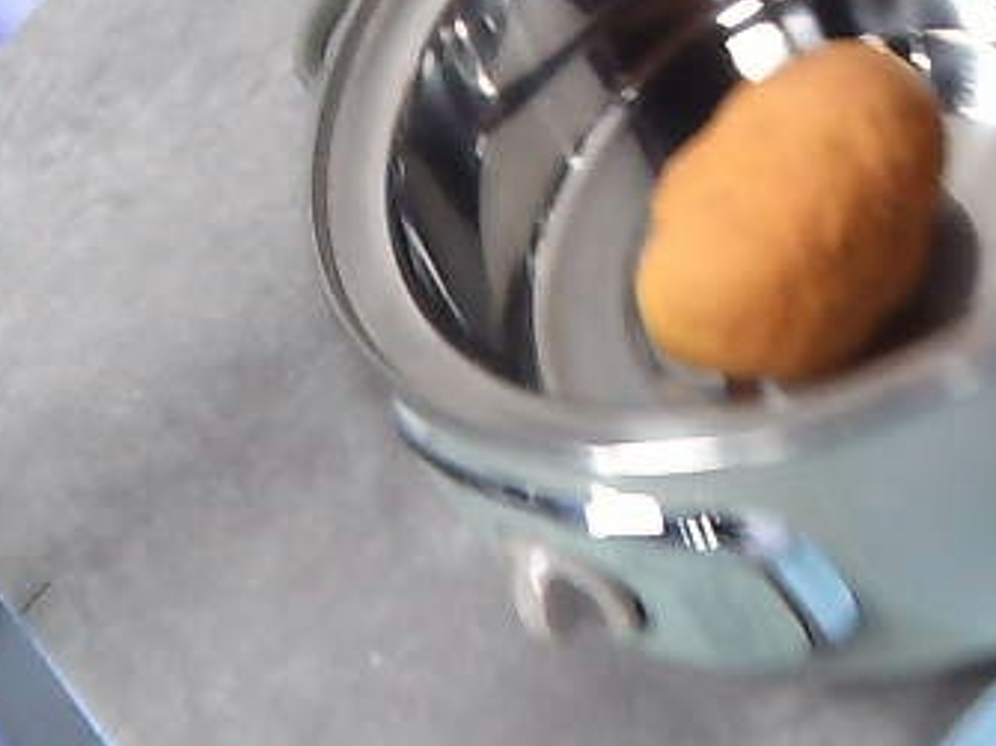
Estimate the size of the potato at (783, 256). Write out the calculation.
Actual span: about 8.3 cm
Edges: (757, 375), (831, 41)
Apparent span = sqrt((831 - 757)^2 + (375 - 41)^2) = 342 px
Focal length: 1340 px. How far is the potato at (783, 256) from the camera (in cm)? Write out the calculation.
Distance from the camera = focal length * actual span / apparent span = 1340 * 8.3 / 342 = 32.5 cm
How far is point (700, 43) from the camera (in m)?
0.402
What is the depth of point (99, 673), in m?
0.509
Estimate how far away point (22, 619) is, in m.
0.543
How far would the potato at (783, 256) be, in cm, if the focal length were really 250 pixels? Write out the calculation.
Distance from the camera = focal length * actual span / apparent span = 250 * 8.3 / 342 = 6.1 cm
